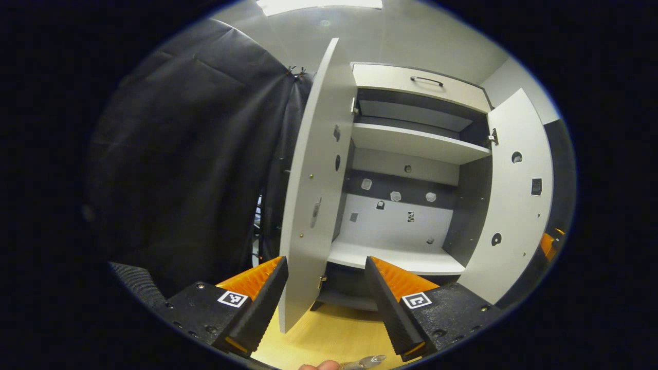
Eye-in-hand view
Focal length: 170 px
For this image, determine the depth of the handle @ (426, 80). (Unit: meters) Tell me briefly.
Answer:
Maybe 0.367 m.
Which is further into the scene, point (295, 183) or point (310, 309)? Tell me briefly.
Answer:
point (310, 309)
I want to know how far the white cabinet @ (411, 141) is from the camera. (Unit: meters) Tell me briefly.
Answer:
About 0.469 m.
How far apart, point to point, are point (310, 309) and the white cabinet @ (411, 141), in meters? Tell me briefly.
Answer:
Roughly 0.738 m.
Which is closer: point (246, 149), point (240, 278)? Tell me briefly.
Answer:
Going with point (240, 278).
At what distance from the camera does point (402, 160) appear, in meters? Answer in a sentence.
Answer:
The depth is 0.628 m.
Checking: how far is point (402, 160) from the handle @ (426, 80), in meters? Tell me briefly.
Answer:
Straight line: 0.386 m.
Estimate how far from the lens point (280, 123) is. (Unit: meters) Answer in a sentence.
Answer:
Point (280, 123) sits about 0.644 m away.
